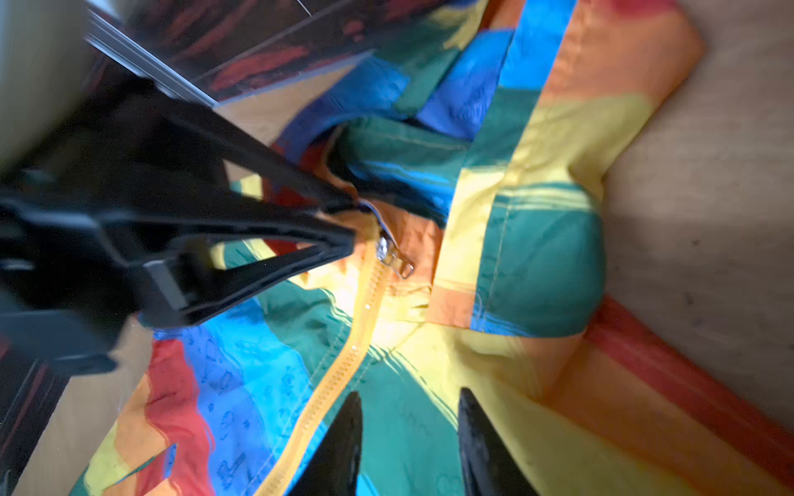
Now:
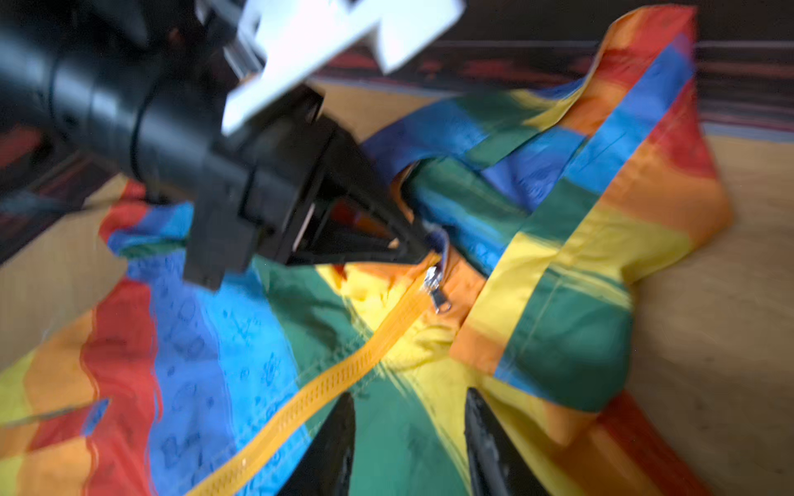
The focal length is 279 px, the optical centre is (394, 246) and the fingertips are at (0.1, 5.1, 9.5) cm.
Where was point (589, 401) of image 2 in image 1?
[569, 323]
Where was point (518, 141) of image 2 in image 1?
[441, 69]
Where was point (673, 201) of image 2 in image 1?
[624, 60]
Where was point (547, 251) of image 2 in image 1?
[494, 177]
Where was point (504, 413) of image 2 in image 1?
[486, 364]
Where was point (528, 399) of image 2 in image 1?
[507, 341]
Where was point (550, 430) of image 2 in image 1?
[535, 368]
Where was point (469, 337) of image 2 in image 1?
[440, 296]
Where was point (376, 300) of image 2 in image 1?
[342, 287]
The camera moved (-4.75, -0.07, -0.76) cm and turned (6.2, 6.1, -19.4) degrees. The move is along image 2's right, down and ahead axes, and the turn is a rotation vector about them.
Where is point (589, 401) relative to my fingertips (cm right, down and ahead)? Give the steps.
In image 1: (569, 323)
Lens distortion: small
Without the rotation = (569, 323) rotated by (-6.2, -6.1, 19.4) degrees = (498, 400)
Parallax in x = 498 − 589 = -91 px
Pixels from centre = 498 − 394 = 104 px
Depth = (focal length × move right − pixels from centre × move ahead) ÷ parallax = (279 × (-4.75) − 104 × (-0.76)) ÷ (-91) = (-1325.25 − (-79.04)) ÷ (-91) = -1246.21 ÷ (-91) = 13.7 cm
Right of the camera ≈ 9.6 cm
Down from the camera ≈ 7.1 cm
From the fingertips = (right, down, depth) − fingertips = (9.6, 7.1, 13.7) − (0.1, 5.1, 9.5) = (9.5, 2.0, 4.2) cm
Between the fingers? no
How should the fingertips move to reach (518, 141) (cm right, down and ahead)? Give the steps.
In image 1: (441, 69)
Lens distortion: small
Without the rotation = (441, 69) rotated by (-6.2, -6.1, 19.4) degrees = (456, 130)
Parallax in x = 456 − 518 = -62 px
Pixels from centre = 456 − 394 = 62 px
Depth = (focal length × move right − pixels from centre × move ahead) ÷ parallax = (279 × (-4.75) − 62 × (-0.76)) ÷ (-62) = (-1325.25 − (-47.12)) ÷ (-62) = -1278.13 ÷ (-62) = 20.6 cm
Right of the camera ≈ 9.2 cm
Down from the camera ≈ -7.3 cm
From the fingertips = (right, down, depth) − fingertips = (9.2, -7.3, 20.6) − (0.1, 5.1, 9.5) = (9.1, -12.4, 11.1) cm
Between the fingers? no
